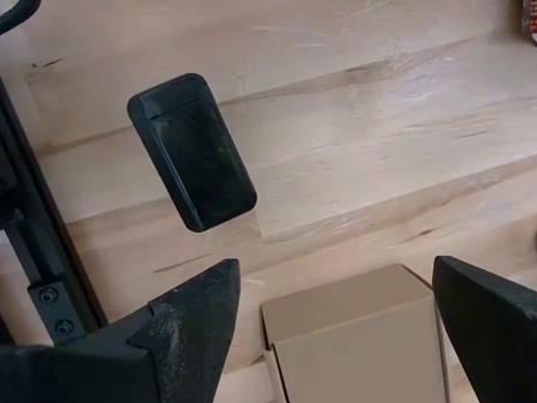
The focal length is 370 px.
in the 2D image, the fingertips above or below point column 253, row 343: above
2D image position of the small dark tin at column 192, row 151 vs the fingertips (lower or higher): higher
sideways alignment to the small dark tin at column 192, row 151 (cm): 5.1 to the left
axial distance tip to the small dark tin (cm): 4.5
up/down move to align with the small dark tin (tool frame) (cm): 2.7 up
